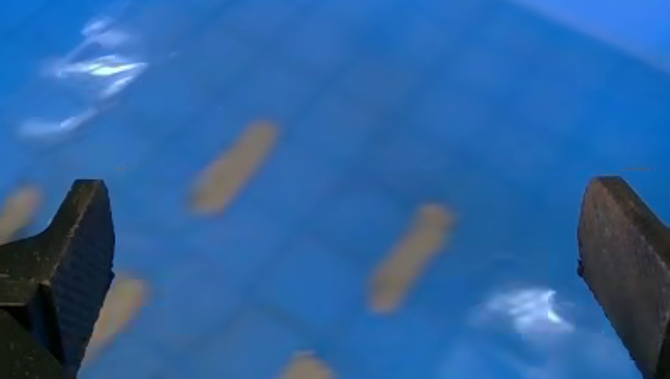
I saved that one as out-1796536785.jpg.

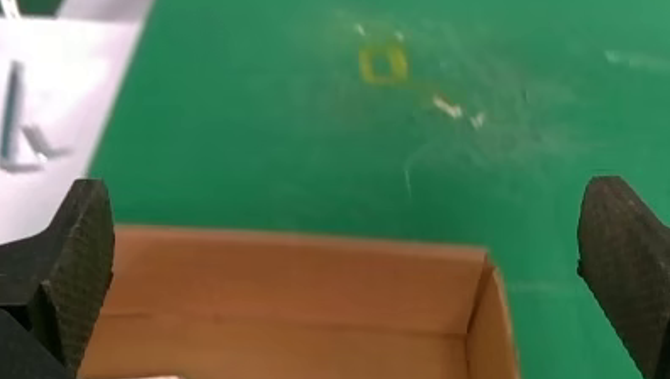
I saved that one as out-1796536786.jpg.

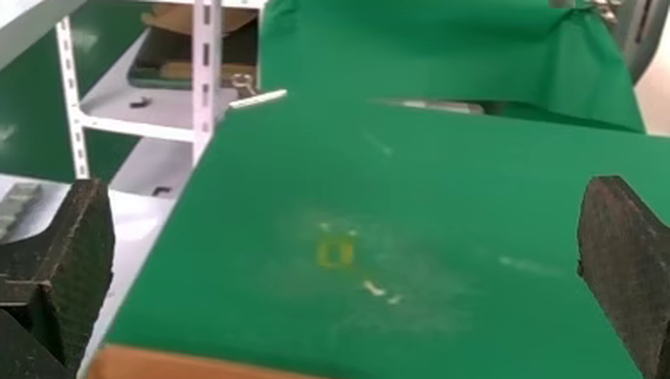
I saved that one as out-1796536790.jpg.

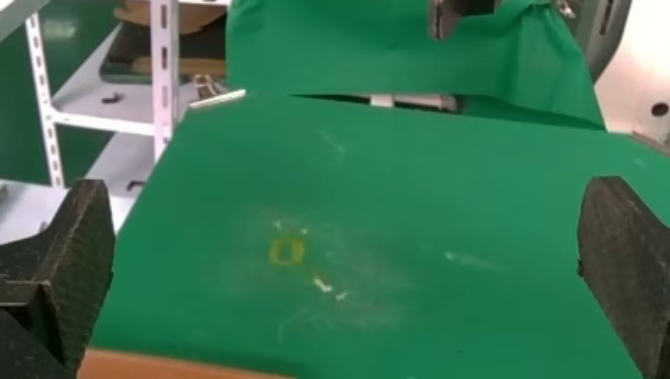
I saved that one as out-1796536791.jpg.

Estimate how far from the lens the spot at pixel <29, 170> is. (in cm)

213.6 centimeters

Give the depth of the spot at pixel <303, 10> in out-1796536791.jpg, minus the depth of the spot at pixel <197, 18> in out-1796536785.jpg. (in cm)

107.4 centimeters

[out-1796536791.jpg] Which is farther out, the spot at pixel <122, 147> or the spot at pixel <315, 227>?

the spot at pixel <122, 147>

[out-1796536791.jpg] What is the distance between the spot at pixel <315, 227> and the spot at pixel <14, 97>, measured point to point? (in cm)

203.6 centimeters

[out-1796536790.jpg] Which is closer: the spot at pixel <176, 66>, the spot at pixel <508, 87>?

the spot at pixel <508, 87>

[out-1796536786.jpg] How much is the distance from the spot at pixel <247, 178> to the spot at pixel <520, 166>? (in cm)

15.6 centimeters

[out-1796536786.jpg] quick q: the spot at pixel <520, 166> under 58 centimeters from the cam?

yes

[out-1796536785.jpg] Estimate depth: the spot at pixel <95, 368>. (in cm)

24.3 centimeters

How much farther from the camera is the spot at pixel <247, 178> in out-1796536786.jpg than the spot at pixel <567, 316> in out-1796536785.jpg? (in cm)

14.5 centimeters

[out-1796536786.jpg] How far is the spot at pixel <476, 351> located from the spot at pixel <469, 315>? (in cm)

1.6 centimeters

